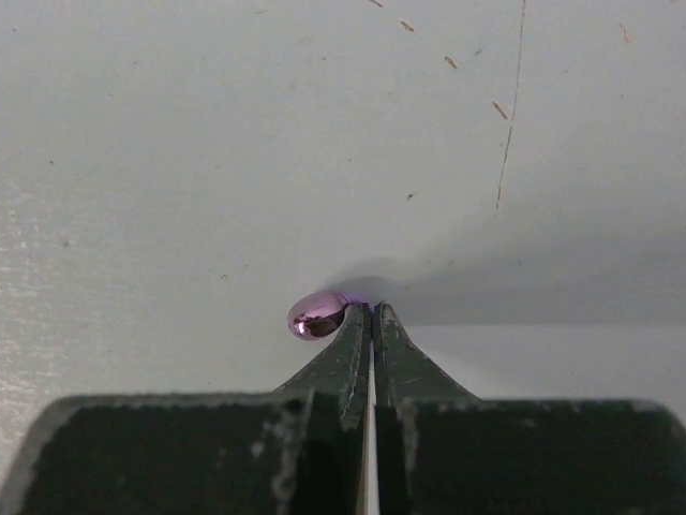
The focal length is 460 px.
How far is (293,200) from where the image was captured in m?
0.143

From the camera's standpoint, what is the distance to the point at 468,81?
126 millimetres

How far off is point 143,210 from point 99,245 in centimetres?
2.0

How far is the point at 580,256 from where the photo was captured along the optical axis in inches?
5.35

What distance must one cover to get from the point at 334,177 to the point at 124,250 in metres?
0.074

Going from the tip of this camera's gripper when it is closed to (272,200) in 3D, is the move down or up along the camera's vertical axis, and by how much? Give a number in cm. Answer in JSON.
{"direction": "up", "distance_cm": 3.5}

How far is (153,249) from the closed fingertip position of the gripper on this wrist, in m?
0.074

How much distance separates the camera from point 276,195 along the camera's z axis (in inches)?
5.64

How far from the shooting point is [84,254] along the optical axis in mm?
158

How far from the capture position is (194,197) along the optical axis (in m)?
0.147

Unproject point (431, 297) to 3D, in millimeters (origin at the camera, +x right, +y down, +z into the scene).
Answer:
(28, 13, 146)

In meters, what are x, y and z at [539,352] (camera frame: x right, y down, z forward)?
(0.065, 0.031, 0.147)

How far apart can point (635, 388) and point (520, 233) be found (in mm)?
68

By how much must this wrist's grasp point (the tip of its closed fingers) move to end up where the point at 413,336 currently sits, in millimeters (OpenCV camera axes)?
(13, 8, 2)

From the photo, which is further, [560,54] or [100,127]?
[100,127]

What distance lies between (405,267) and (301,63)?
67mm

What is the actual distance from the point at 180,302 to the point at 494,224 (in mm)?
105

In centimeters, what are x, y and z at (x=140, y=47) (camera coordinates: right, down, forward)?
(-5.8, -6.0, 13.6)

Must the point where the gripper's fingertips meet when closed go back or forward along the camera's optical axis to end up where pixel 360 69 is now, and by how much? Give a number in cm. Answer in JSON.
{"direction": "back", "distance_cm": 2.0}

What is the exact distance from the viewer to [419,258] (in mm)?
143

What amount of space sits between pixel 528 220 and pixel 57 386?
17.6 centimetres

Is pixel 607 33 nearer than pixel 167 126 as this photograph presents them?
Yes

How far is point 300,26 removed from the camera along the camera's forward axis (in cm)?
12.8

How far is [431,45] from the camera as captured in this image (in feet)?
0.410
